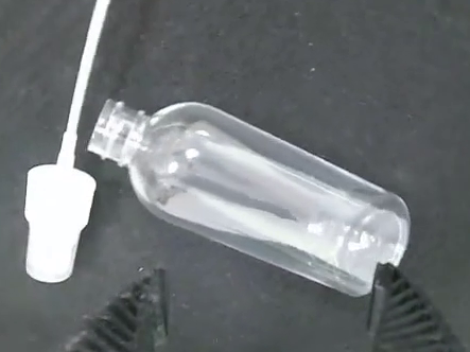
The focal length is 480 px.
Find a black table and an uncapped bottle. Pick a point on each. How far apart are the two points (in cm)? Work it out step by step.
Black table: at (464, 76), depth ~ 18.7 cm
Uncapped bottle: at (257, 195), depth ~ 19.3 cm
Offset across the image ~ 9.2 cm
Depth offset = 19.3 - 18.7 = 0.6 cm
Straight-line distance = sqrt(offset across the image**2 + depth offset**2) = sqrt(9.2**2 + 0.6**2) = 9.2 cm
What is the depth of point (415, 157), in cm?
19.8
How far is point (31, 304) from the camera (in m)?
0.204
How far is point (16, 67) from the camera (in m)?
0.166
